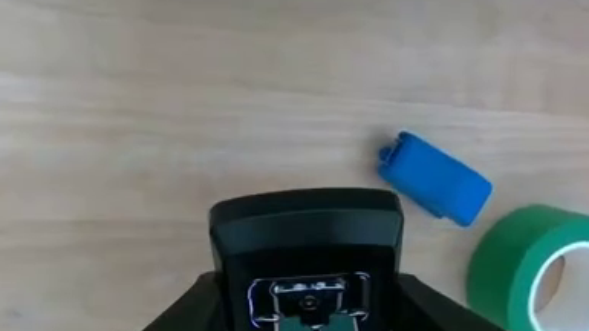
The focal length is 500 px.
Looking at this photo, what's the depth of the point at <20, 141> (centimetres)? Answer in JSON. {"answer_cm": 15.0}
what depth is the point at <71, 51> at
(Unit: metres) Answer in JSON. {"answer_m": 0.152}
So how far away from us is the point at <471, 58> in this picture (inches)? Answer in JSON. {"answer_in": 7.7}
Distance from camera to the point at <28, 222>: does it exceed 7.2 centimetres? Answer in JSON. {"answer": true}
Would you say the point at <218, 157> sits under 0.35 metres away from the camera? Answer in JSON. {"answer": true}
